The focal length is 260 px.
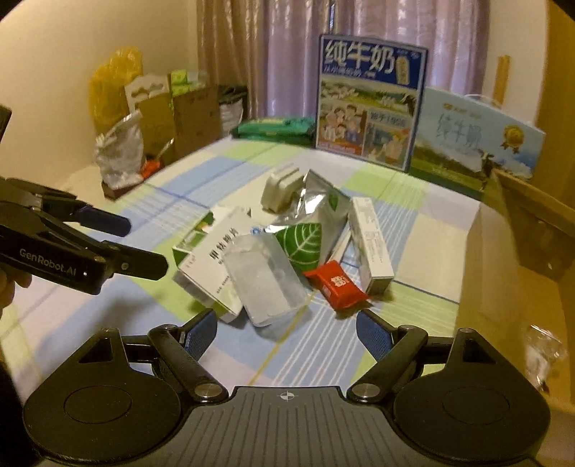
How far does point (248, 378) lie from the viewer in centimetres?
21.3

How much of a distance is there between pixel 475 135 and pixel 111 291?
64.7cm

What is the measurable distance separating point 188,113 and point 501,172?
1.24 metres

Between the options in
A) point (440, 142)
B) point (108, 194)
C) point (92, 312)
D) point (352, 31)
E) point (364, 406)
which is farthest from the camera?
point (352, 31)

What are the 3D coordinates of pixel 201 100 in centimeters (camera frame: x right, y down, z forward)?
(-41.9, -73.7, 115.1)

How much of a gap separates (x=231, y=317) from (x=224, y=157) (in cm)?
41.9

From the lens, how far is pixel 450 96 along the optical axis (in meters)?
0.38

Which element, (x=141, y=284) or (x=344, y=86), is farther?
(x=344, y=86)

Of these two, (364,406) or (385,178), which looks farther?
(385,178)

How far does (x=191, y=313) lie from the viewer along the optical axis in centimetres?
26.3

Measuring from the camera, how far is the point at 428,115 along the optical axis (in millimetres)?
425

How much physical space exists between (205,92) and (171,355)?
1.41 m

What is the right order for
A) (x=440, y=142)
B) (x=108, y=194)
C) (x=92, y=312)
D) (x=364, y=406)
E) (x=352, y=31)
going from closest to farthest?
(x=364, y=406) → (x=92, y=312) → (x=440, y=142) → (x=108, y=194) → (x=352, y=31)

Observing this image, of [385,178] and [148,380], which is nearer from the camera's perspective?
[148,380]

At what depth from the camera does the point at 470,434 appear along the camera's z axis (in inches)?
1.39

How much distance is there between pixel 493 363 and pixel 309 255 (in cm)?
25.1

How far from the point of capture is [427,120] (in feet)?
1.42

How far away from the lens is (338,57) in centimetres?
43.9

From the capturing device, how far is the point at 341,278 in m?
0.28

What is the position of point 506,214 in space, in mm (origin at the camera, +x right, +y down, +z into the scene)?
(201, -31, 183)

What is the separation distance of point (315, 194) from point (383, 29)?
4.333 ft

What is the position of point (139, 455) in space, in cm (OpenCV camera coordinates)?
(-2.7, 3.8, 3.3)

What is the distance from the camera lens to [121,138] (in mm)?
946
